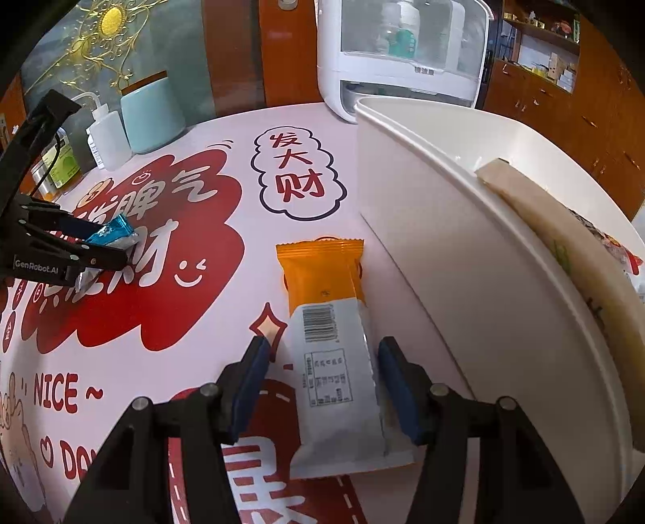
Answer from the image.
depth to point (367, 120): 4.5 inches
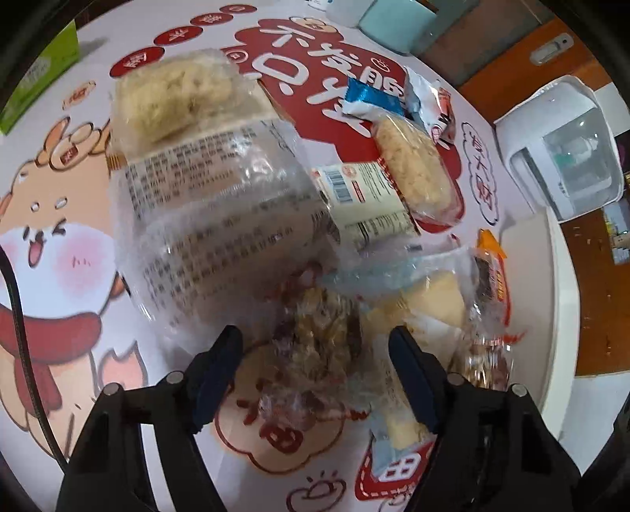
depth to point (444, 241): 7.9 inches
